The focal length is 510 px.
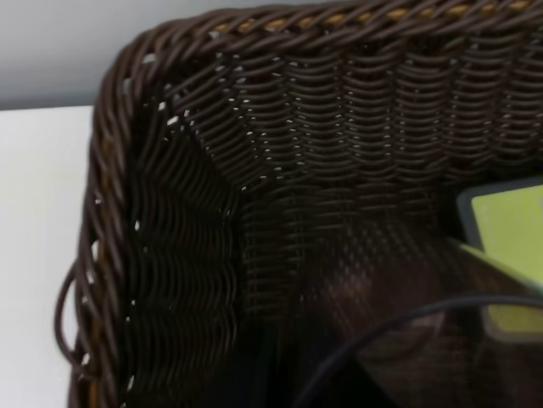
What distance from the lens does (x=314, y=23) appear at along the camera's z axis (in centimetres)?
16.8

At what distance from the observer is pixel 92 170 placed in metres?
0.161

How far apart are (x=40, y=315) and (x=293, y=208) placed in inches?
5.03

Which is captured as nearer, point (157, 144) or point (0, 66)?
point (157, 144)

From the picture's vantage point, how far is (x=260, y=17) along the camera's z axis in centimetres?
16.9

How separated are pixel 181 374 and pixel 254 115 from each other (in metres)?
0.102

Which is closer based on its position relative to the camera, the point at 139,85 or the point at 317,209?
the point at 139,85

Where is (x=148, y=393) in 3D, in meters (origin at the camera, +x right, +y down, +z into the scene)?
(-0.040, 0.059, 0.164)

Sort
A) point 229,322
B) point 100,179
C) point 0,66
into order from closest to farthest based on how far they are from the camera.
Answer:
1. point 100,179
2. point 229,322
3. point 0,66

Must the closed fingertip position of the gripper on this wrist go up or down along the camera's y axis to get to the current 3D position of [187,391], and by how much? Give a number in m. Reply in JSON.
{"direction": "down", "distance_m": 0.038}

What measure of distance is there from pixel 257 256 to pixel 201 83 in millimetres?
91

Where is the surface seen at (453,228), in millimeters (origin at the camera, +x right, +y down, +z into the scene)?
(76, 9, 222)

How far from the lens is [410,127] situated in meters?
0.214

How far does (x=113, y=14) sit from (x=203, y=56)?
0.446 feet

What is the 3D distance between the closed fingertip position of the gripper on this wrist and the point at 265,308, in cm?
11.6

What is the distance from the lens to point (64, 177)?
0.255m

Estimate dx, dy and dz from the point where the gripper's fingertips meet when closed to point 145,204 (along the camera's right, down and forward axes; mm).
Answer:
(-47, -31, 48)

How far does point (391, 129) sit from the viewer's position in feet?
0.707

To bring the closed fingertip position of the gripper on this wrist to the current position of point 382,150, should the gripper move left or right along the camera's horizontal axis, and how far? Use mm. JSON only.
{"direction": "right", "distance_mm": 44}

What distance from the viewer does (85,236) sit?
155mm

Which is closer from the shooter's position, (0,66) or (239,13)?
(239,13)

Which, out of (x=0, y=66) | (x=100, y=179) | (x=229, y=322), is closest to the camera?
(x=100, y=179)

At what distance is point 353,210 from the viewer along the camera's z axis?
0.245m

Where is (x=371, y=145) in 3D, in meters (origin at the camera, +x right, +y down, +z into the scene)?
(0.042, -0.026, 0.225)

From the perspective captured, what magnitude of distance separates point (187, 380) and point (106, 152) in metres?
0.089

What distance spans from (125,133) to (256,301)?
10.8 cm

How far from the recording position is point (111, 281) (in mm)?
150
